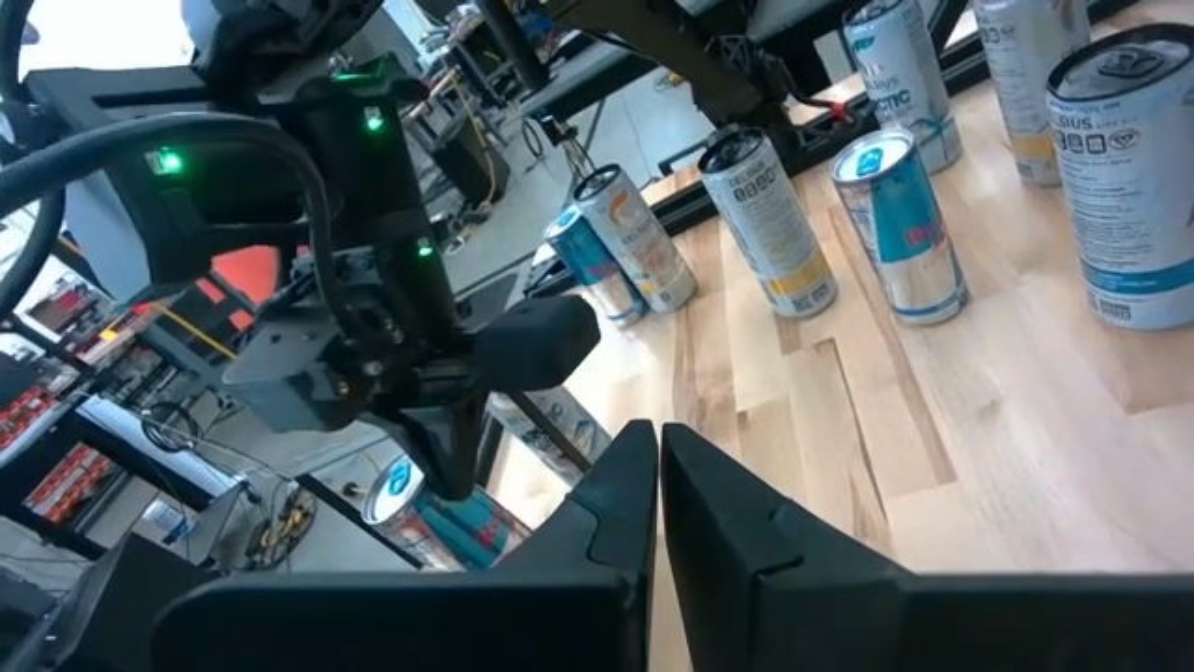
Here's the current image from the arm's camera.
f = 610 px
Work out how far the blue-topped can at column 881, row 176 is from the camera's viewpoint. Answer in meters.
I'd estimate 0.365 meters.
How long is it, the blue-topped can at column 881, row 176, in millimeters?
Looks like 139 millimeters.
